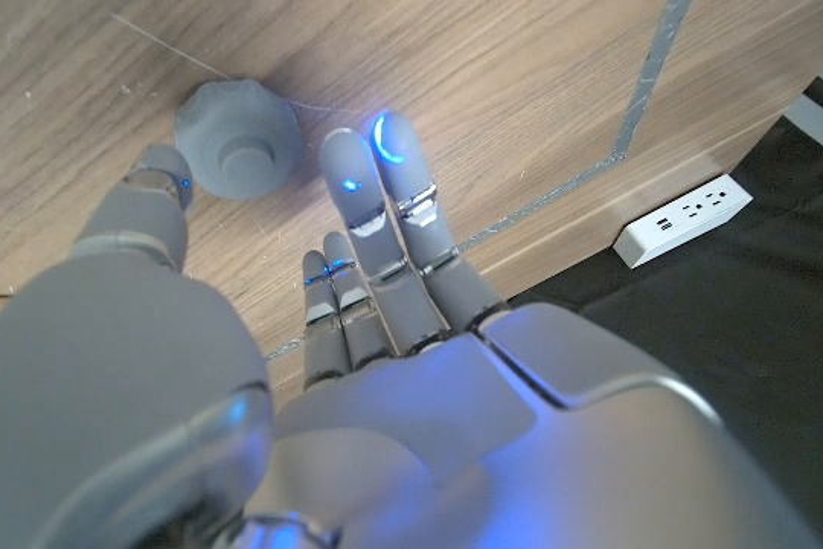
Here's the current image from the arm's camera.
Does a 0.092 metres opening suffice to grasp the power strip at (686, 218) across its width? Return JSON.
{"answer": true}
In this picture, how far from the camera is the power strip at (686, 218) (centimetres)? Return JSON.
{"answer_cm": 46.4}
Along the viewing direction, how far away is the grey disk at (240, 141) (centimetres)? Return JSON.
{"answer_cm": 15.6}
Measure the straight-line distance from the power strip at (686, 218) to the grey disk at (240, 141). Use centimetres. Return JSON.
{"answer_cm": 58.3}
